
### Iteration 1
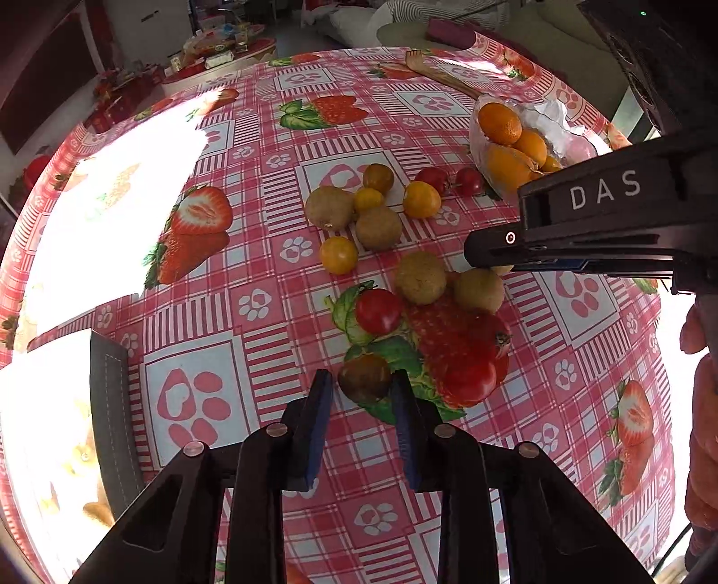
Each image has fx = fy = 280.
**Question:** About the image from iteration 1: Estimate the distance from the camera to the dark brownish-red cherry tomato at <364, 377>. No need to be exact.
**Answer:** 12 cm


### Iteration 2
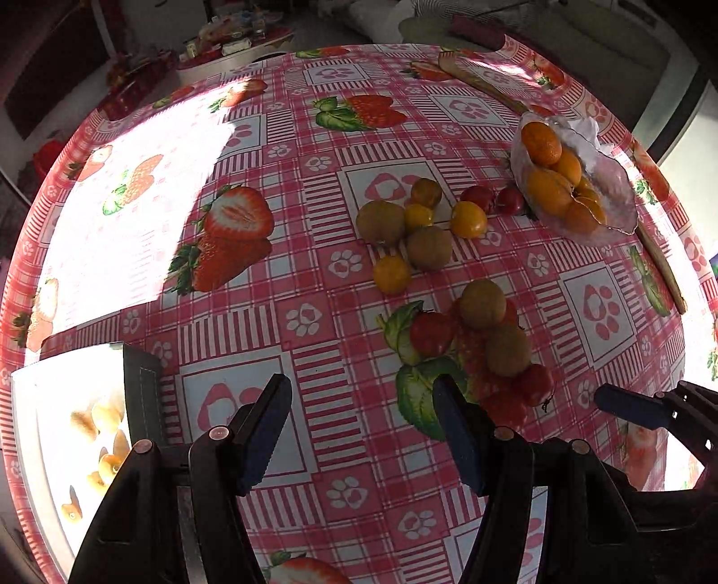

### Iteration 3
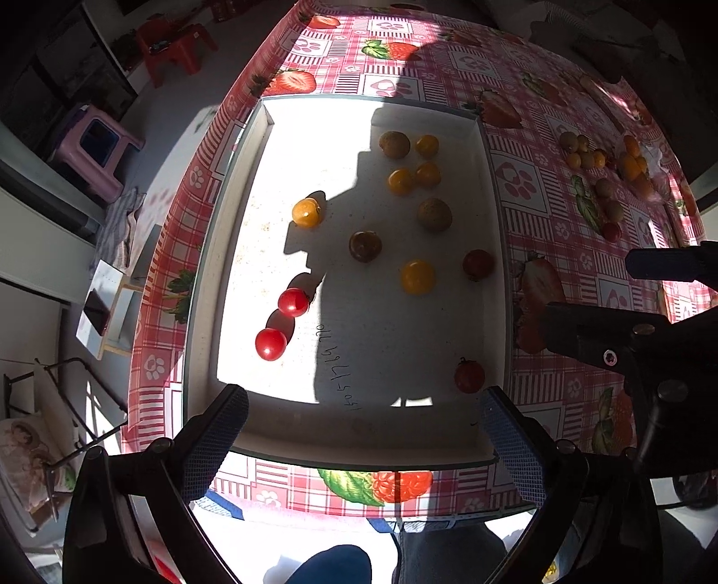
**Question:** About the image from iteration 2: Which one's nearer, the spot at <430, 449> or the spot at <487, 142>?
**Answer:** the spot at <430, 449>

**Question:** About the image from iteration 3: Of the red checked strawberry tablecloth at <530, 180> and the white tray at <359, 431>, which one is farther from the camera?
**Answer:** the red checked strawberry tablecloth

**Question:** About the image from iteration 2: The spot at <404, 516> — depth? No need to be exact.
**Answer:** 11 cm

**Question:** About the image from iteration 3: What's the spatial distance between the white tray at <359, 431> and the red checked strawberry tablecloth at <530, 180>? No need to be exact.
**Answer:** 28 cm

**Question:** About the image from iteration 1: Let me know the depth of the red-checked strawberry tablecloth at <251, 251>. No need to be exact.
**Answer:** 16 cm

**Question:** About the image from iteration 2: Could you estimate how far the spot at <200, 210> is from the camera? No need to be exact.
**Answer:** 18 cm

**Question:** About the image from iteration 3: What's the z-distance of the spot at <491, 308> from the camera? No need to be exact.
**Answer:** 18 cm

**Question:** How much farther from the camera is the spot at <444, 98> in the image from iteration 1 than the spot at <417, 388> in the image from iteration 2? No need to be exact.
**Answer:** 12 cm

